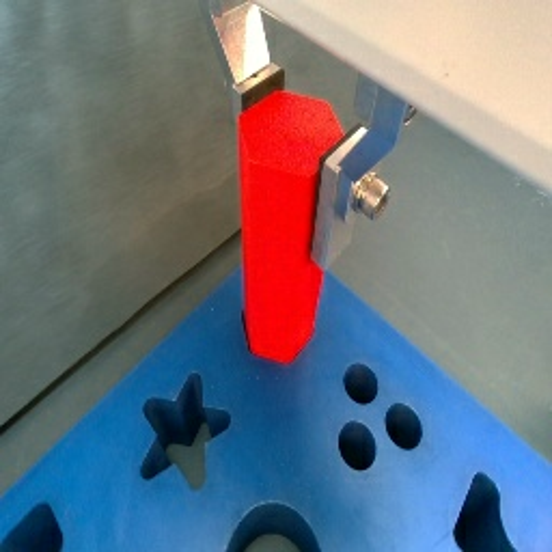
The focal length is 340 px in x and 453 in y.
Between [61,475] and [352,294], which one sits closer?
[61,475]

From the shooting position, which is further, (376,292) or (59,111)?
(376,292)

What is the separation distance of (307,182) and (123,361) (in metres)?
0.189

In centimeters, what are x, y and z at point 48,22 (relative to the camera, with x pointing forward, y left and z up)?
(22.7, 15.0, 13.0)

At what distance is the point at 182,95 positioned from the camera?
0.909 feet

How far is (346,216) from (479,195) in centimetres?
30.2

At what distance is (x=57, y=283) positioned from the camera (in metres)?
0.229

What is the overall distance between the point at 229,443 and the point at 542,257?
31.0 cm

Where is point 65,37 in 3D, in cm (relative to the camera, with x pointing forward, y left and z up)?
(23.3, 14.2, 12.6)

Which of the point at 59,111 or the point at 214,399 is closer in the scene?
the point at 214,399

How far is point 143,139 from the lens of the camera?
10.27 inches

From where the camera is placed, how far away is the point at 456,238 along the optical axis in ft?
1.031

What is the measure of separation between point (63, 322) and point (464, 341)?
29.4 centimetres

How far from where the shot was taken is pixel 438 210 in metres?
0.334

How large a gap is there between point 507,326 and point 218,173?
0.837 feet

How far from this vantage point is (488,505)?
0.163m

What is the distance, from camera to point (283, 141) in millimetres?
127

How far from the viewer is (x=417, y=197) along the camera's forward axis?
344 millimetres

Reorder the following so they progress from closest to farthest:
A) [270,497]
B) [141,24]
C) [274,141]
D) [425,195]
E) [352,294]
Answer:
[274,141] → [270,497] → [352,294] → [141,24] → [425,195]

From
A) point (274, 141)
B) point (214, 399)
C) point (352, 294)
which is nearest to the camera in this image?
point (274, 141)

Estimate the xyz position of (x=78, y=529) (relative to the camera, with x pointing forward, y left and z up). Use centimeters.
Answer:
(14.7, 8.4, -8.3)

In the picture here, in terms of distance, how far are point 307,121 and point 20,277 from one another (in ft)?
0.660

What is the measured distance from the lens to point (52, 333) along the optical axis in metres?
0.228
